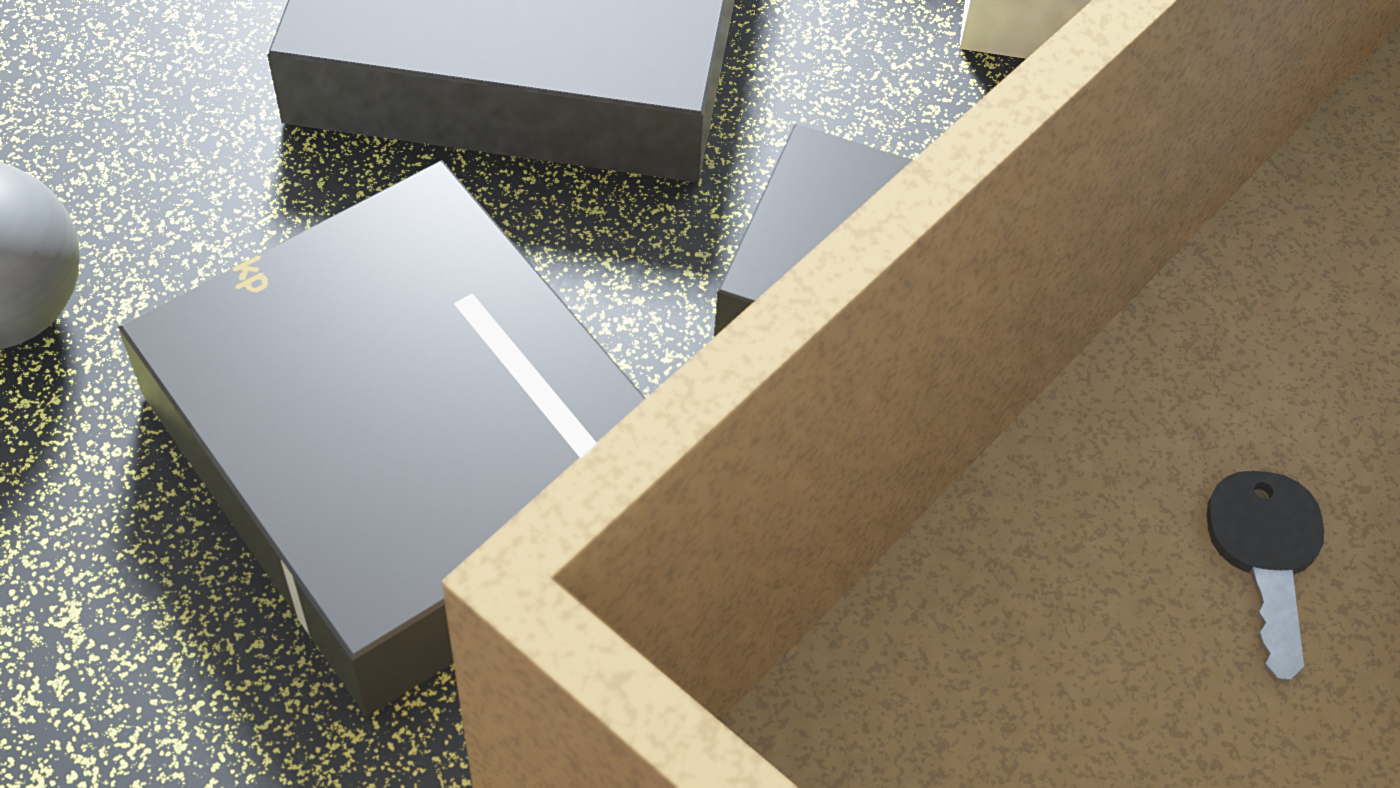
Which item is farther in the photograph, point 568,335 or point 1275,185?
point 1275,185

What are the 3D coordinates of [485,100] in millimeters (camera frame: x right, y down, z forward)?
(-48, -66, 428)

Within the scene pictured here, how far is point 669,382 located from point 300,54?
0.643 feet

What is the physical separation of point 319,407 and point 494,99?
3.66 inches

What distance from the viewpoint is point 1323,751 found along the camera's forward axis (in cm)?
36.6

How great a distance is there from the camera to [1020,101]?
298 millimetres

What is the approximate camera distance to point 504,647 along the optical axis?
24.7 centimetres

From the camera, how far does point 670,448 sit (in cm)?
26.0

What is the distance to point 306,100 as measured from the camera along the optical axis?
17.23 inches

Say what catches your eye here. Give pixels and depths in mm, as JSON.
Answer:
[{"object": "box", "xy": [378, 412], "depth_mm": 372}]

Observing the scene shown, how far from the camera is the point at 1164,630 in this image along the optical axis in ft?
1.244

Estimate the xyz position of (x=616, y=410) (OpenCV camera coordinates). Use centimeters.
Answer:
(-1.6, 0.3, 37.5)

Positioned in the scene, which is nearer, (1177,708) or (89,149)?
(1177,708)

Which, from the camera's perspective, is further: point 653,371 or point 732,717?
point 653,371

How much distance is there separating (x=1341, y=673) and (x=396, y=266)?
0.207m

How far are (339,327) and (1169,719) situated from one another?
0.595 feet

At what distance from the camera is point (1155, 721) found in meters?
0.368

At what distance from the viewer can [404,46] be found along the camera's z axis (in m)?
0.429
